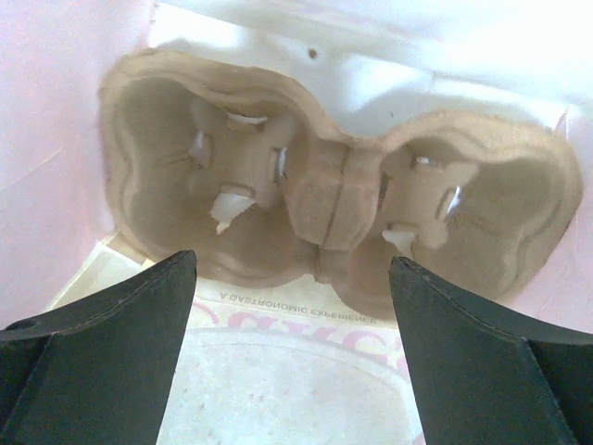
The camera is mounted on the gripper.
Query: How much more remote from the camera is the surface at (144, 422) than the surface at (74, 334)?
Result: Roughly 32 millimeters
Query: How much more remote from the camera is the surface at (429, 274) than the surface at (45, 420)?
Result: Roughly 51 millimeters
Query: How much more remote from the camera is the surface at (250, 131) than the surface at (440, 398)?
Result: Roughly 66 millimeters
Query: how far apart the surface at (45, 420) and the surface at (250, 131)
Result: Roughly 129 millimeters
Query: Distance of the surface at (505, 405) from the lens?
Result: Roughly 69 millimeters
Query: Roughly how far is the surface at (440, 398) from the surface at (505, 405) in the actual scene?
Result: Roughly 33 millimeters
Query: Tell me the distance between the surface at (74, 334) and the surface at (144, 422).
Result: Roughly 48 millimeters
